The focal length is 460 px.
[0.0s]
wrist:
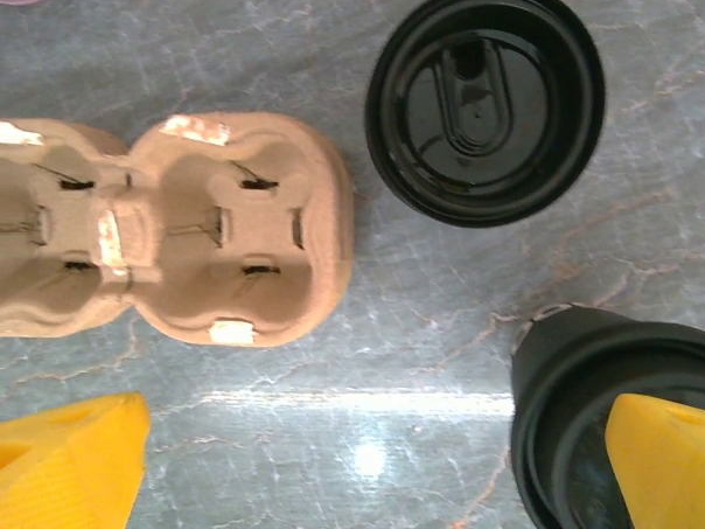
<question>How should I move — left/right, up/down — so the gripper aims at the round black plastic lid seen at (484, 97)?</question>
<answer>right 0.043 meters / up 0.045 meters</answer>
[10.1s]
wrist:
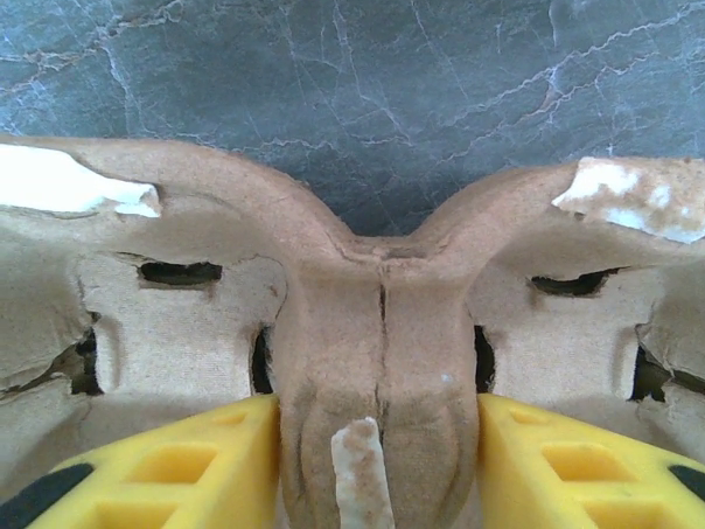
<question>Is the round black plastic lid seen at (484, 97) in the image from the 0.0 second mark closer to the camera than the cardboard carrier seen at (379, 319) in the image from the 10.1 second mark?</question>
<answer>no</answer>
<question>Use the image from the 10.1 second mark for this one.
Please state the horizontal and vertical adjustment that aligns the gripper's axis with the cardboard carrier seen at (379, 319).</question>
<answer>left 0.000 meters / up 0.027 meters</answer>
